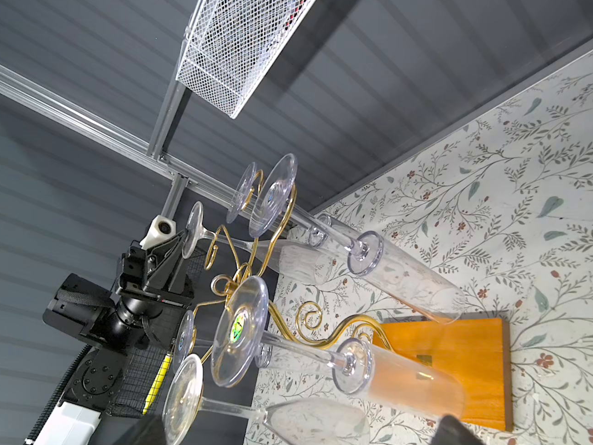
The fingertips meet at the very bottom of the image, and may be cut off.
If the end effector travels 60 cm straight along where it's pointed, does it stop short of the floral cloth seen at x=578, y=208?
No

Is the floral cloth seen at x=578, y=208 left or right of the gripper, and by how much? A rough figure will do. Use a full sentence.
Lining my fingers up with the floral cloth seen at x=578, y=208 takes a sideways move of 34 cm right.

